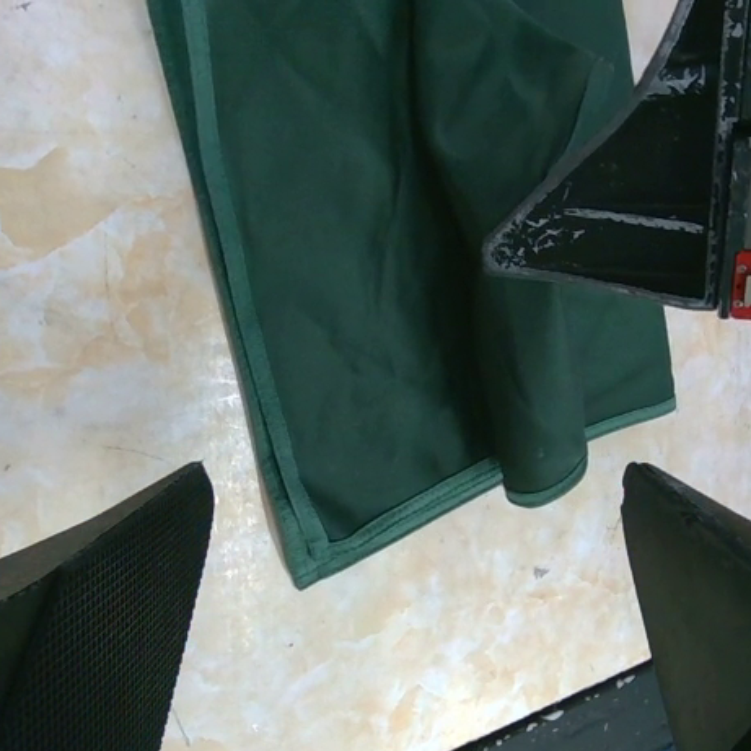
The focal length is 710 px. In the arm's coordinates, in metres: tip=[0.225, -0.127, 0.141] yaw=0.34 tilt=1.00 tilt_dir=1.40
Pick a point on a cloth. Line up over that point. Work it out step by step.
Cloth: pixel (383, 114)
Going straight down, the gripper lands at: (197, 432)
Offset right in the image ≈ 0.075 m
Offset up in the image ≈ 0.126 m
Image right, in the arm's axes = (cos(yaw), sin(yaw)) = (cos(0.34), sin(0.34)) = (0.943, 0.333)
Image up, in the arm's axes = (-sin(yaw), cos(yaw)) = (-0.333, 0.943)
Move = offset right · image right + offset up · image up = 0.075 · (0.943, 0.333) + 0.126 · (-0.333, 0.943) = (0.029, 0.144) m
Target = tip + move = (0.225, -0.127) + (0.029, 0.144) = (0.254, 0.017) m
Length of the move = √(0.029² + 0.144²) = 0.147 m
Already lined up (within 0.02 m)? 0.147 ≥ 0.02, so no
